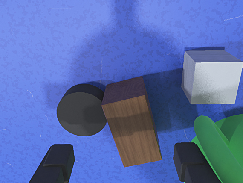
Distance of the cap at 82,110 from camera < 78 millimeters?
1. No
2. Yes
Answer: 1
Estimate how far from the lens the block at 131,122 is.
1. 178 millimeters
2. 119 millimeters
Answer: 2
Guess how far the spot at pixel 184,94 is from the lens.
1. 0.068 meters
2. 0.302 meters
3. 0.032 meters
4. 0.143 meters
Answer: 4
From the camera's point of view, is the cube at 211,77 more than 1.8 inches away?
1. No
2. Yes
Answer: 2
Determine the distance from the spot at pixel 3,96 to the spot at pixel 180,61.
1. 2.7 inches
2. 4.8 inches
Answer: 2
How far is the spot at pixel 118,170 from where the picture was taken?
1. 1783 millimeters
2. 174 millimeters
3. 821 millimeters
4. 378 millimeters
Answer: 2
